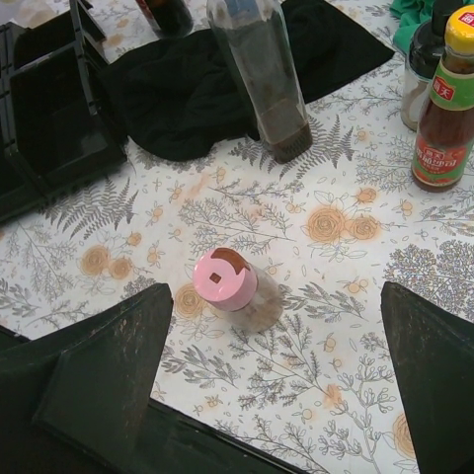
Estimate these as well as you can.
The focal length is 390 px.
**Question:** Determine how far the end effector tips are from the pink-lidded shaker. Roughly is fine.
**Answer:** Approx. 0.18 m.

